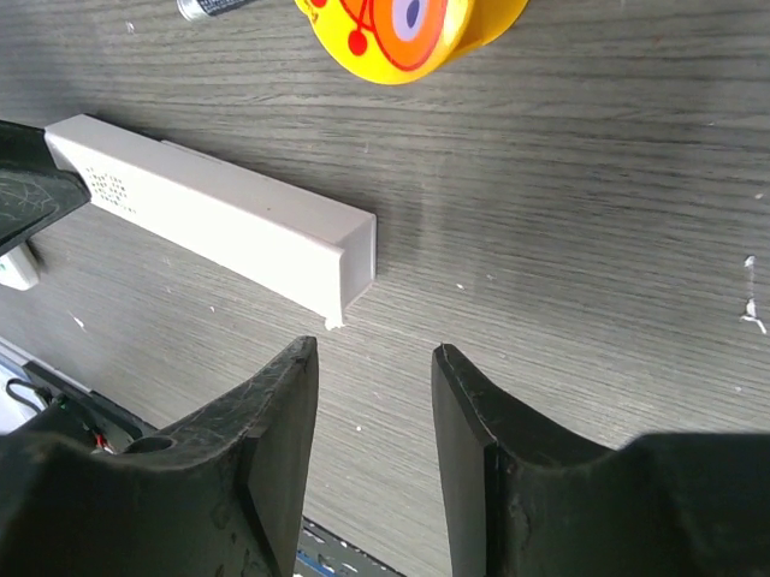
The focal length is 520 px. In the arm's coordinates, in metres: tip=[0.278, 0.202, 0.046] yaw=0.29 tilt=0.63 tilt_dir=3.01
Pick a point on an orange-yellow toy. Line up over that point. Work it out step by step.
Orange-yellow toy: at (390, 39)
Going straight down, the gripper lands at: (433, 289)
Offset right in the picture: about 0.005 m (measured in the arm's xy plane; from this camera angle, the point appears left of the landing spot)
Offset up in the picture: about 0.082 m
Picture right, in the arm's axes = (cos(yaw), sin(yaw)) = (cos(0.29), sin(0.29)) = (0.958, 0.286)
Picture up, in the arm's axes = (-sin(yaw), cos(yaw)) = (-0.286, 0.958)
Move = offset right * picture right + offset up * picture up = 0.005 * (0.958, 0.286) + 0.082 * (-0.286, 0.958) = (-0.019, 0.080) m
Goal = tip + move = (0.278, 0.202) + (-0.019, 0.080) = (0.259, 0.282) m
Distance to move = sqrt((-0.019)^2 + 0.080^2) = 0.082 m
Already lined up (within 0.02 m)? 0.082 >= 0.02, so no
